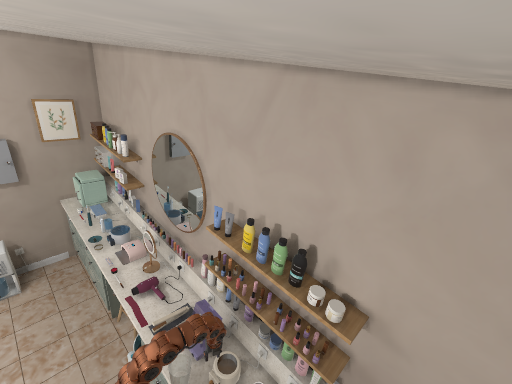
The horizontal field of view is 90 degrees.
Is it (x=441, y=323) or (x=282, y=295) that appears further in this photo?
(x=282, y=295)

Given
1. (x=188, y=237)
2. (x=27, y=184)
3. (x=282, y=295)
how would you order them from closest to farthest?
(x=282, y=295), (x=188, y=237), (x=27, y=184)

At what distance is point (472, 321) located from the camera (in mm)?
809

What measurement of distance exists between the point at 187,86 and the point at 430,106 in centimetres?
133.3

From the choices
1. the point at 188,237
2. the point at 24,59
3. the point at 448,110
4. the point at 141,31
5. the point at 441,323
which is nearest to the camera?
the point at 141,31

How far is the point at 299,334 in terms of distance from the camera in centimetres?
118.4

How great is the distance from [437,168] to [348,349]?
0.914 m

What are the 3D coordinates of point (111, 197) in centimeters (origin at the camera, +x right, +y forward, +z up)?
(-173.9, 305.8, -6.6)

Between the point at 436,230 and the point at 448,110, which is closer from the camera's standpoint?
the point at 448,110

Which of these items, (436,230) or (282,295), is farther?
(282,295)

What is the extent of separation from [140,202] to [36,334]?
58.95 inches

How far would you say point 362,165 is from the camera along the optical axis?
93.8 cm

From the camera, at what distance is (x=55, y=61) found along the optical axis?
245.1 centimetres

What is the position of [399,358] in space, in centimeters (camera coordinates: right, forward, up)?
(57.4, 101.6, -66.6)

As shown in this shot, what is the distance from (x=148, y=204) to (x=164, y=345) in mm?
1833

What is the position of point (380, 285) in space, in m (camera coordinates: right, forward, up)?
(0.490, 1.000, -0.368)

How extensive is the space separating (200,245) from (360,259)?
127.6cm

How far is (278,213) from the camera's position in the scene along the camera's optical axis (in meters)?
1.299

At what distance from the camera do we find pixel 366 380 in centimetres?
115.6

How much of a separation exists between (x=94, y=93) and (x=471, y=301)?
11.298ft

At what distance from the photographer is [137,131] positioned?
7.559 feet

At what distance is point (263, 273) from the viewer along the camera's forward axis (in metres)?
1.227

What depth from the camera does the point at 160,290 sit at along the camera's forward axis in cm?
193.3
